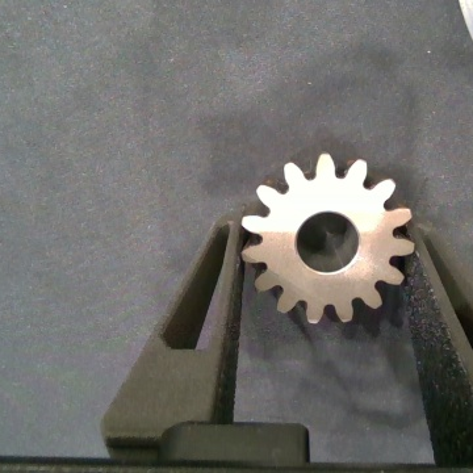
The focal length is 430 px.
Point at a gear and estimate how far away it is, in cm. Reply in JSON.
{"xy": [329, 245], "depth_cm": 12.5}
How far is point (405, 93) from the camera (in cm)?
11.8
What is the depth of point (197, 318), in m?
0.092
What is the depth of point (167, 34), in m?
0.114
